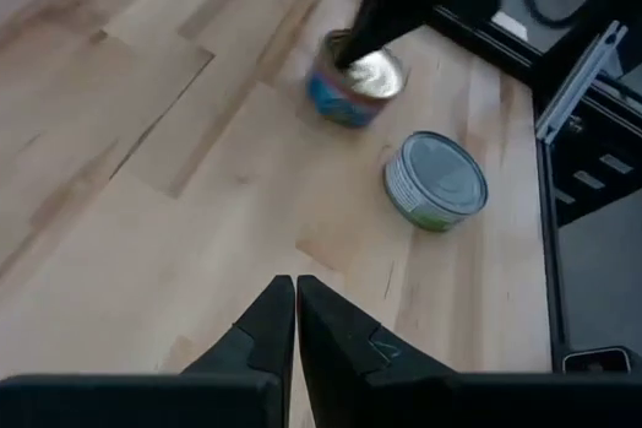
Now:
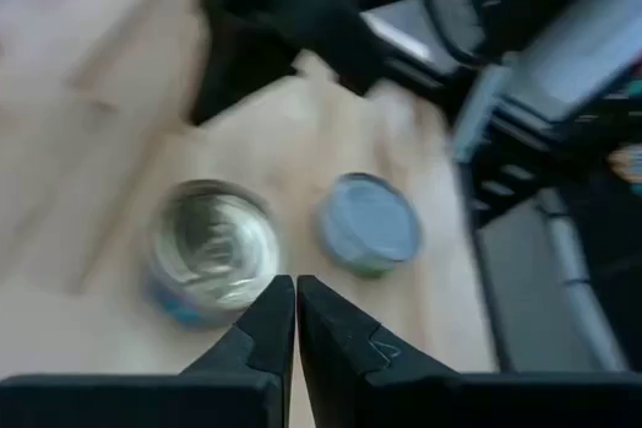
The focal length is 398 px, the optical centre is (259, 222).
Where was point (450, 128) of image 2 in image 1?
[539, 108]
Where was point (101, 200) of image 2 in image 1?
[199, 128]
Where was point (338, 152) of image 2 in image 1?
[414, 117]
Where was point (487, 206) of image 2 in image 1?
[570, 199]
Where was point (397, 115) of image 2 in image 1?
[481, 90]
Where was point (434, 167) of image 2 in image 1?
[514, 143]
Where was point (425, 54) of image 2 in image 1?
[518, 32]
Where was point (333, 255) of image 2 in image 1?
[397, 204]
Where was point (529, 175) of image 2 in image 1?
[627, 168]
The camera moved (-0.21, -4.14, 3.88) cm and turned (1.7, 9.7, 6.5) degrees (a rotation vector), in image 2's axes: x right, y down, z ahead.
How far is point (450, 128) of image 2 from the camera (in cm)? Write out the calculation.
Same point in image 1: (539, 108)
Lens distortion: small
Without the rotation = (539, 108) rotated by (-1.7, -9.7, -6.5) degrees = (434, 106)
Shift in y = 106 - 128 = -22 px
Pixels from centre = 106 - 222 = -116 px
Depth = (focal length · move down - pixels from centre · move ahead) / shift = (398 · (-4.14) - (-116) · 3.88) / (-22) = (-1647.72 - (-450.08)) / (-22) = -1197.64 / (-22) = 54.4 cm
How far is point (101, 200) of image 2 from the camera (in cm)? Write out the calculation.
Same point in image 1: (199, 128)
Lens distortion: small
Without the rotation = (199, 128) rotated by (-1.7, -9.7, -6.5) degrees = (118, 148)
Shift in y = 148 - 200 = -52 px
Pixels from centre = 148 - 222 = -74 px
Depth = (focal length · move down - pixels from centre · move ahead) / shift = (398 · (-4.14) - (-74) · 3.88) / (-52) = (-1647.72 - (-287.12)) / (-52) = -1360.6 / (-52) = 26.2 cm
